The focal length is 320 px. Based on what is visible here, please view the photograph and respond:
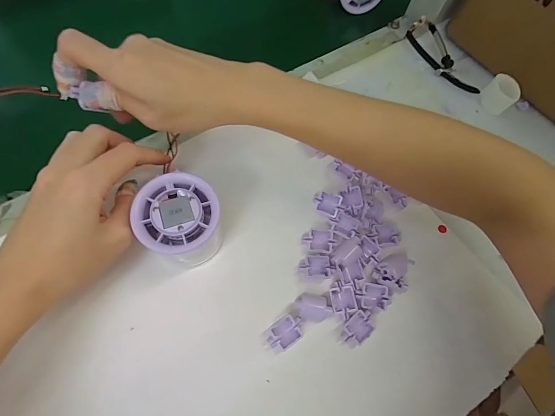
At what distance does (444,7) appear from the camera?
358 mm

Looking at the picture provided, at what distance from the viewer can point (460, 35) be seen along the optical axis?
1.205 feet

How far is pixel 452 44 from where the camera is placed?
1.232 ft

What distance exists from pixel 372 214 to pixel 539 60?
9.52 inches

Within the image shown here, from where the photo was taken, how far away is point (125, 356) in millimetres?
230

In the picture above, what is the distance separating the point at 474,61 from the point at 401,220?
0.751ft

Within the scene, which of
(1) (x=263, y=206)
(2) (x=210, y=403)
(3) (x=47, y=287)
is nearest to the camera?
(3) (x=47, y=287)

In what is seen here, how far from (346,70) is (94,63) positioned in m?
0.250

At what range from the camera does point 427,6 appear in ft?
1.204

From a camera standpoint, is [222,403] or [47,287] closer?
[47,287]

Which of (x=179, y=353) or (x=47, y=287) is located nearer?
(x=47, y=287)

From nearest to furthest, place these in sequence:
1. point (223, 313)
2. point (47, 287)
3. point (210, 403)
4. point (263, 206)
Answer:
point (47, 287), point (210, 403), point (223, 313), point (263, 206)

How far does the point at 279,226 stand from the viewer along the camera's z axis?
0.290 metres

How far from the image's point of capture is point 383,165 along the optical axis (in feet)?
0.717

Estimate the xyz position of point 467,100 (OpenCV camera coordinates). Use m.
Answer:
(0.209, -0.118, 0.348)

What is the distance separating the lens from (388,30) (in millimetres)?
393

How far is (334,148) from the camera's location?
22.2 cm

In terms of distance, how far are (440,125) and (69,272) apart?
244 mm

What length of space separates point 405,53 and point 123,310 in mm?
393

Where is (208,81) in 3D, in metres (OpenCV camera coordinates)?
(-0.045, -0.083, 0.210)

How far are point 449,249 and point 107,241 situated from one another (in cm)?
27.4

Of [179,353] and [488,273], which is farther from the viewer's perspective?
[488,273]

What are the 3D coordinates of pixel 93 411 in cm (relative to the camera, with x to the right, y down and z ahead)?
(-12.7, 14.1, 21.7)
